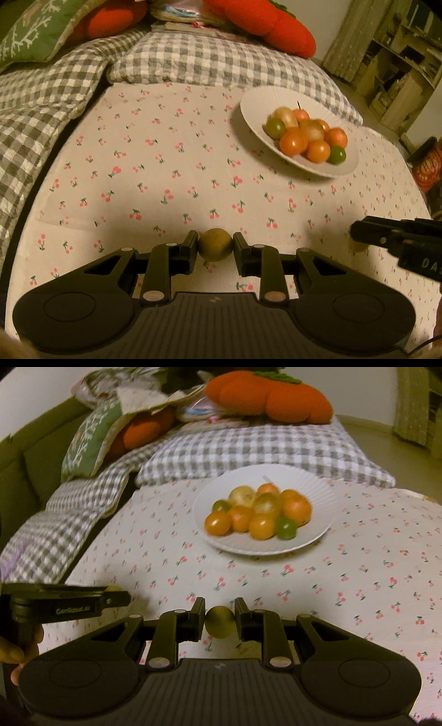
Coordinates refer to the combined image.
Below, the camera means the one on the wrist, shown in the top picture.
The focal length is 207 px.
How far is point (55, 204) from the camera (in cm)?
19.0
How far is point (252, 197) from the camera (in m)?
0.24
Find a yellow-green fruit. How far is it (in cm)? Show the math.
Location: (216, 245)
Edges: (212, 228), (217, 261)
Apparent size = √((217 − 212)² + (261 − 228)²) = 33 px
Actual size ≈ 2.4 cm
Distance = focal length × actual size ÷ apparent size = 207 × 2.4 ÷ 33 = 15.1 cm
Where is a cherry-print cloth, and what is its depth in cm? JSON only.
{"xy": [166, 166], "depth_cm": 24.8}
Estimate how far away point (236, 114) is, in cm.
33.1
